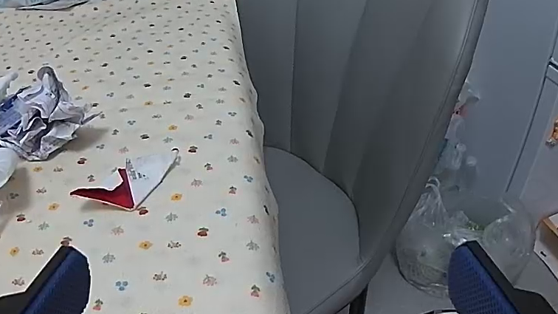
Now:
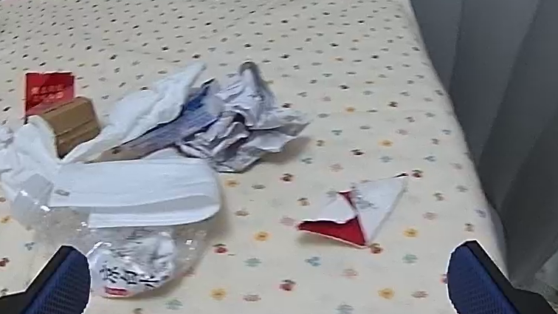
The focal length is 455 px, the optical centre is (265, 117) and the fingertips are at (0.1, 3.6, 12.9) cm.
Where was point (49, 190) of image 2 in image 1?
out of view
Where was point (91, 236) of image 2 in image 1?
out of view
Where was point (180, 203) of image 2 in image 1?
out of view
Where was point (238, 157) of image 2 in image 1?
[41, 147]
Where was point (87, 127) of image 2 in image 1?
out of view
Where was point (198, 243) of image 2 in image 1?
out of view
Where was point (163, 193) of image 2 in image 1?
out of view
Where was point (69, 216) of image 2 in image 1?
out of view
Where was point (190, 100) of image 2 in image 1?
[3, 102]
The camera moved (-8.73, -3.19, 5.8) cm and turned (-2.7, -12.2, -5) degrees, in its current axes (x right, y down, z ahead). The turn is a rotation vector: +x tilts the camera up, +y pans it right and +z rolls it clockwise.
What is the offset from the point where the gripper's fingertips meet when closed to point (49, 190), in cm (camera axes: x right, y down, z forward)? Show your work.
Match in image 1: out of view, so can't triangulate
Depth by eye: about 23.4 cm
Right of the camera: about -12.3 cm
Down from the camera: about 4.2 cm
Offset = (right, down, depth) - fingertips = (-12.3, 4.2, 23.4) - (0.1, 3.6, 12.9) = (-12.4, 0.6, 10.5) cm
Between the fingers? no
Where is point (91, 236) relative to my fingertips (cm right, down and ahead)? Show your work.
Match in image 1: out of view, so can't triangulate
Depth by eye: about 22.3 cm
Right of the camera: about -9.3 cm
Down from the camera: about 6.4 cm
Offset = (right, down, depth) - fingertips = (-9.3, 6.4, 22.3) - (0.1, 3.6, 12.9) = (-9.4, 2.8, 9.4) cm
Between the fingers? no
